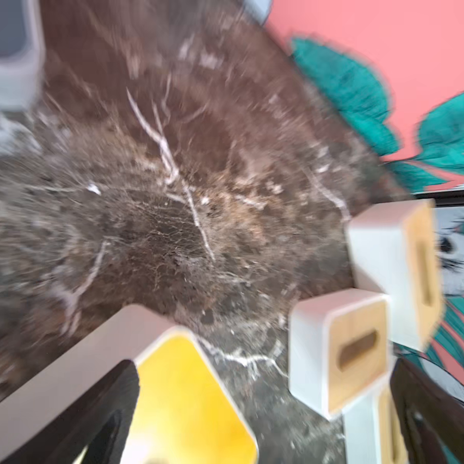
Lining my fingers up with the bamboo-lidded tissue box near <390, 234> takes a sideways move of 7.6 inches right.
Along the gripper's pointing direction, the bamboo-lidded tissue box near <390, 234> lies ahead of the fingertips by 11.0 inches.
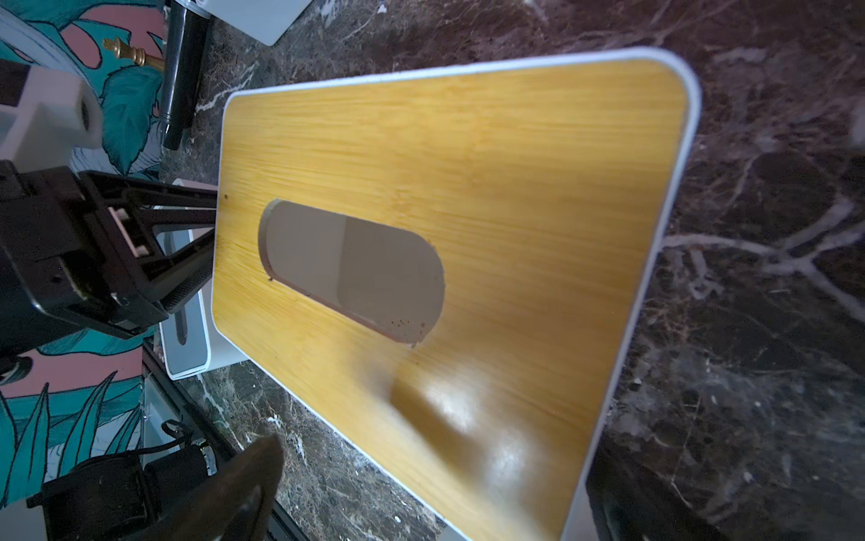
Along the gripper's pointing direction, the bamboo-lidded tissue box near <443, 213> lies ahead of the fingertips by 1.0 inches.
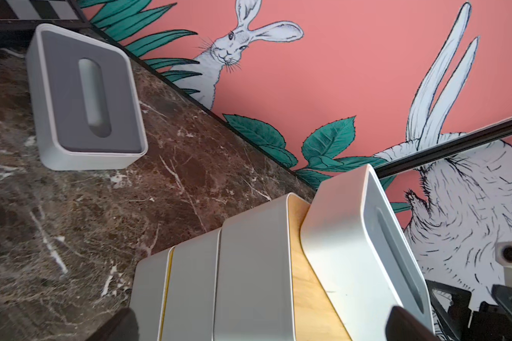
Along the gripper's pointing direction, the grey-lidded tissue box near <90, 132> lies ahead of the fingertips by 10.9 inches.
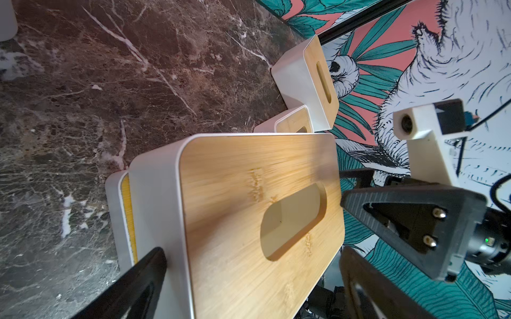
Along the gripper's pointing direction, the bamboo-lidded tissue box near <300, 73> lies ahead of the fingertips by 15.7 inches.
